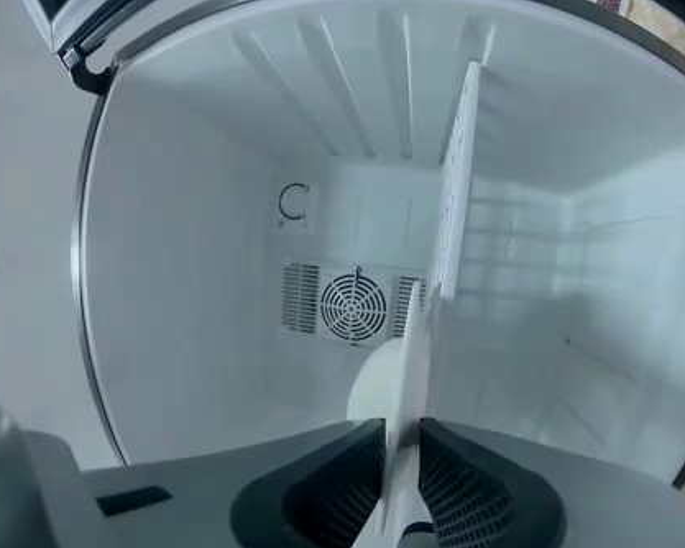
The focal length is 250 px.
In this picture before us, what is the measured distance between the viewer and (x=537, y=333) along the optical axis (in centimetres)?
23.4

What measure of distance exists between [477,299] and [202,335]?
0.307m

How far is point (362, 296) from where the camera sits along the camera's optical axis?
29.1cm

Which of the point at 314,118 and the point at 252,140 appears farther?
the point at 252,140

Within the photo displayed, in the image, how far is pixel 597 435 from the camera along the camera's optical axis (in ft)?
0.386

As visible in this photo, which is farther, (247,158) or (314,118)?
(247,158)

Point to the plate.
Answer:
(372,379)

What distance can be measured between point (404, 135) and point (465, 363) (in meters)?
0.261

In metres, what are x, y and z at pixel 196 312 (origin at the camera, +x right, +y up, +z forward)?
(-0.150, -0.036, 0.245)

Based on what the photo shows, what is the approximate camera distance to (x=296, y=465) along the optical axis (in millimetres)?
60

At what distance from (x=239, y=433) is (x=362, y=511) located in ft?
0.921

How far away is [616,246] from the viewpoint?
0.139 metres

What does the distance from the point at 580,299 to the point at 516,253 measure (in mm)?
89

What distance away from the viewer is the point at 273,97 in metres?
0.174

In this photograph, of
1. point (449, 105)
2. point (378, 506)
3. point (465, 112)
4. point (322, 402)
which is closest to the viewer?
point (378, 506)

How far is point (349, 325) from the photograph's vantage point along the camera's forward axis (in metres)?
0.297

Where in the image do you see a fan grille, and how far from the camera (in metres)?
(352, 302), 0.293 metres

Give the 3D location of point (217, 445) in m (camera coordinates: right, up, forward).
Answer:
(-0.162, -0.201, 0.258)

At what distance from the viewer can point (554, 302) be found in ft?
0.735
